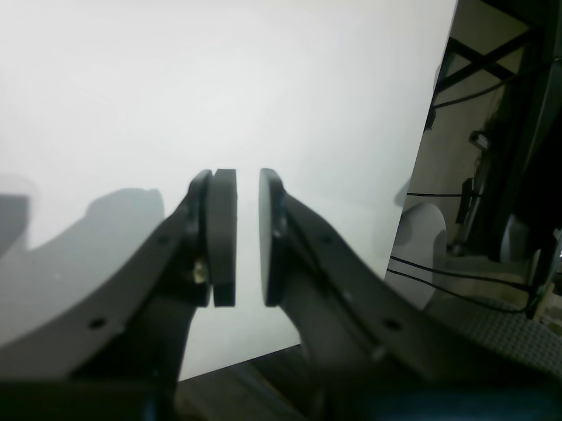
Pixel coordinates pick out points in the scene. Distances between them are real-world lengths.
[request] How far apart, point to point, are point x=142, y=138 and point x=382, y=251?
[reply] Roughly 30.3 centimeters.
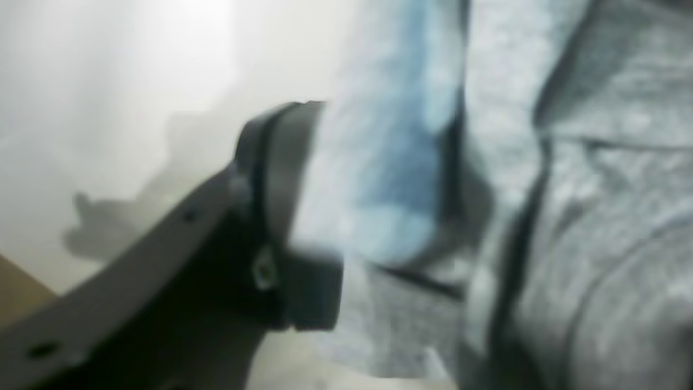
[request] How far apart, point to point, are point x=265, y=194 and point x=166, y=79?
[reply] Roughly 10.2 centimeters.
